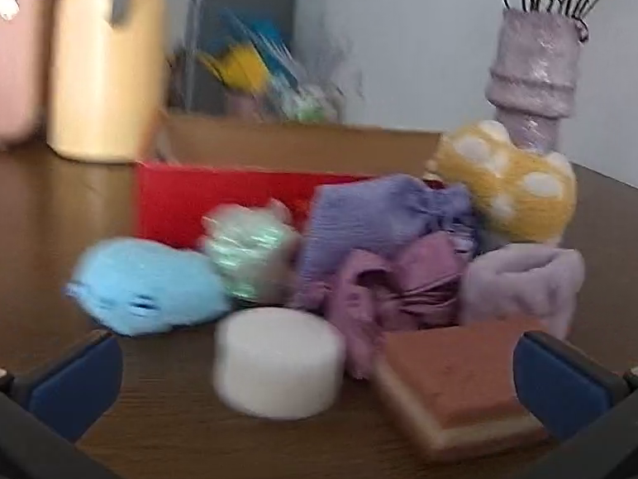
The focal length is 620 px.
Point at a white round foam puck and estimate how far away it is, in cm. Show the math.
Location: (279, 361)
Edge pixels: (214, 360), (343, 368)
Size in pixels = √((343 - 214)² + (368 - 360)²) = 129 px
True size ≈ 6.2 cm
Depth = focal length × true size / size in pixels = 620 × 6.2 / 129 = 29.8 cm
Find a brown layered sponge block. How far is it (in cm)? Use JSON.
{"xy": [461, 388], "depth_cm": 25.7}
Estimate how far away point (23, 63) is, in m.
0.670
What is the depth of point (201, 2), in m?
3.225
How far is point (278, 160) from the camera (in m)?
0.649
